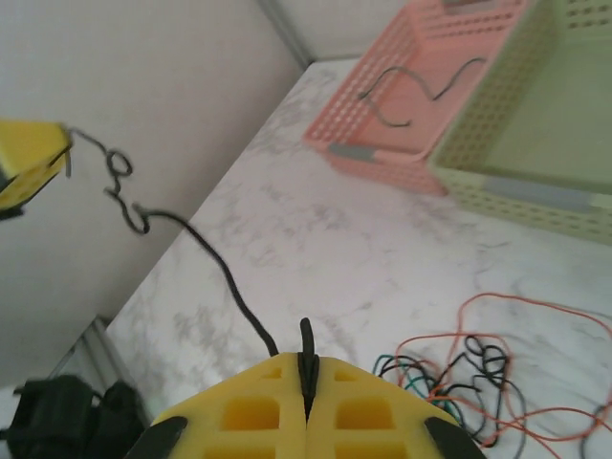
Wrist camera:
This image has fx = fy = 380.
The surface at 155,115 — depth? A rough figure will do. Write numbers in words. Seventy-two centimetres
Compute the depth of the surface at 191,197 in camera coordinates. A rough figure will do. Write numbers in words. Eighty-one centimetres
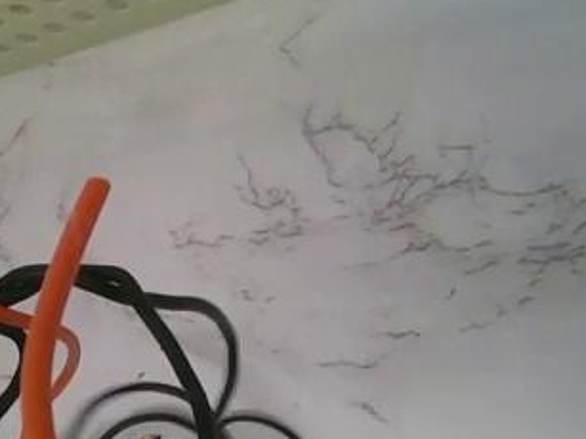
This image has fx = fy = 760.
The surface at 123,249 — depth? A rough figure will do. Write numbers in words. Twenty-five centimetres
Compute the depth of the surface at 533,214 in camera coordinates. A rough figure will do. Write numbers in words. Nineteen centimetres
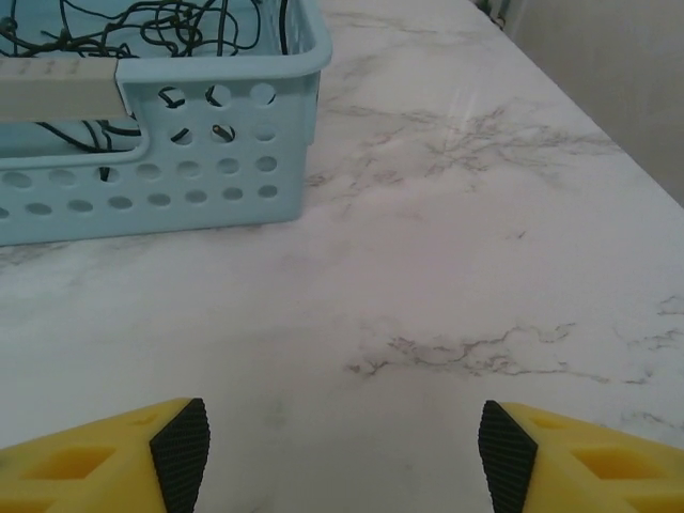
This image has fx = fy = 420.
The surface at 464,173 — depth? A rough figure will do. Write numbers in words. Twenty-three centimetres
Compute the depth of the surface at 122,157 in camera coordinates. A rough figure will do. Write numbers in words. Fourteen centimetres
